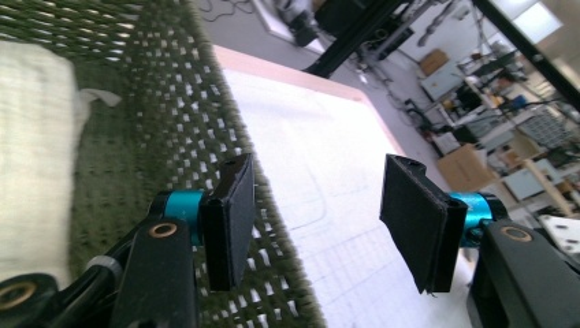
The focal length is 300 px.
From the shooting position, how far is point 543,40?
3804mm

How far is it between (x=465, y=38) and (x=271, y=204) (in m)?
5.166

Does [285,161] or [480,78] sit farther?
[480,78]

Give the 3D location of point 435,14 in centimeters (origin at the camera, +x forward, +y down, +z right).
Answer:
(358.7, -181.8, 179.6)

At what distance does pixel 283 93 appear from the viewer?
46.9 centimetres

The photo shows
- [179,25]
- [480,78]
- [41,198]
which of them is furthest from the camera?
[480,78]

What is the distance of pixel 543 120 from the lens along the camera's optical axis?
152.39 inches

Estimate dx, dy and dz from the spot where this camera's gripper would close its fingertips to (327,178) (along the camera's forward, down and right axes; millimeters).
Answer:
(300, 15, 44)

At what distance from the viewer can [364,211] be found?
430 mm

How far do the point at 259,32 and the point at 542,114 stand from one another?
397.5 cm

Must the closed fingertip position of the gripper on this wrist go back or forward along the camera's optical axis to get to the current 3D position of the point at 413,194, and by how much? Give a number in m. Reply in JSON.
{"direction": "back", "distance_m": 0.029}

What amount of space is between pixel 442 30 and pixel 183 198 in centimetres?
504.1

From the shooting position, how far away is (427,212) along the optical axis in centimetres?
7.6

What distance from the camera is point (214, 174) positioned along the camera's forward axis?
0.546ft

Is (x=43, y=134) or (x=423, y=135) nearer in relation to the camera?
(x=43, y=134)

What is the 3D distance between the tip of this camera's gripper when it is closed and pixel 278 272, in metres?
0.048

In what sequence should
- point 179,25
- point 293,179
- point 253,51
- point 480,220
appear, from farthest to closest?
point 253,51 → point 293,179 → point 179,25 → point 480,220

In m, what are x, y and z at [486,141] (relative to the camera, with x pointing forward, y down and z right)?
(3.463, -0.254, 2.329)

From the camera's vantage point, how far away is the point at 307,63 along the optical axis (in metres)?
2.351

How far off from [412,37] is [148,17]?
4.550 metres

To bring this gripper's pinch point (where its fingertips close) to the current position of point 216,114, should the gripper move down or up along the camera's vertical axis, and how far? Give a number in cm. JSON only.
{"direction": "up", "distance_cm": 3.4}

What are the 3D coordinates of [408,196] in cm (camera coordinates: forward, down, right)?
(8.7, 1.0, 3.5)

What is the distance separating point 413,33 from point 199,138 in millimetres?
4333

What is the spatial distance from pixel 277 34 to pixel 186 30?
221.2 cm

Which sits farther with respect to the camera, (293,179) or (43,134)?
(293,179)

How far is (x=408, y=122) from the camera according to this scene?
3.378m

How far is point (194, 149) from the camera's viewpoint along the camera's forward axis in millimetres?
183
